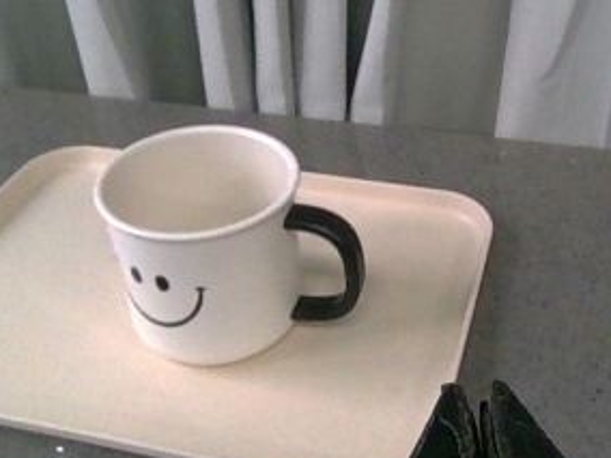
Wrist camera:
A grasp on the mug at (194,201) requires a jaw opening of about 4 inches.
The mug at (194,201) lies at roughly 17 inches from the camera.
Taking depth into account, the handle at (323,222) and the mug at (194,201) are 3 inches apart.
